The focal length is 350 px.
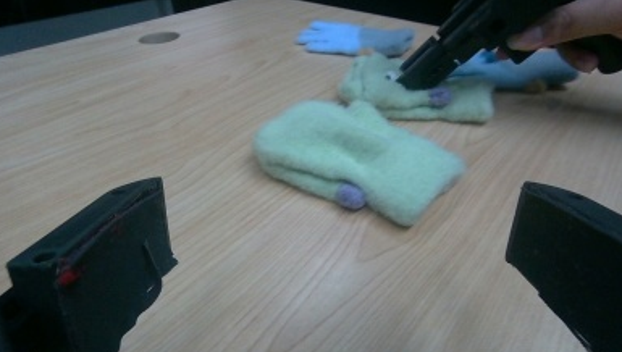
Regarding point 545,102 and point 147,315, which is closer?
point 147,315

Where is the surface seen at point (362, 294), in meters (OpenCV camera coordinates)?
(0.022, 0.051, 0.150)

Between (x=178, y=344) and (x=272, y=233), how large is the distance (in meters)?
0.066

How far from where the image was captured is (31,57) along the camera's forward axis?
0.391m

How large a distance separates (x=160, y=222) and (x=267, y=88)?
0.247 meters

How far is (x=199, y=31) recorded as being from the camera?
455mm

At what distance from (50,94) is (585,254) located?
0.389 metres

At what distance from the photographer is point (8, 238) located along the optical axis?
0.175 m

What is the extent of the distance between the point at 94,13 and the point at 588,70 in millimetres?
1710

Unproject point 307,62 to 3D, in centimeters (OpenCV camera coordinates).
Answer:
(-0.4, -11.7, 36.1)

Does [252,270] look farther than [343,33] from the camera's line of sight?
No

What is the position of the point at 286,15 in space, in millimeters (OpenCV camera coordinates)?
(-35, -233, 507)

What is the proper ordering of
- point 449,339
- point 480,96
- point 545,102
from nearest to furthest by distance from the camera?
point 449,339 → point 480,96 → point 545,102

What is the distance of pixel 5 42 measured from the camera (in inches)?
49.26

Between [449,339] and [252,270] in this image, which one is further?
[252,270]

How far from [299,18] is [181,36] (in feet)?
0.532

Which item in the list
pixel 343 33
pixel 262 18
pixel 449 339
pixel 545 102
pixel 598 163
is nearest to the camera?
pixel 449 339

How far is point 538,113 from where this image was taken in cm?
27.5

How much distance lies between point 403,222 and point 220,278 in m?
0.092

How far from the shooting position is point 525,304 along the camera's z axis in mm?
146

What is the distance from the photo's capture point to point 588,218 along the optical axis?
72mm

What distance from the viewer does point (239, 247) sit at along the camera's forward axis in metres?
0.170

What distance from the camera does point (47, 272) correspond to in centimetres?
5.3
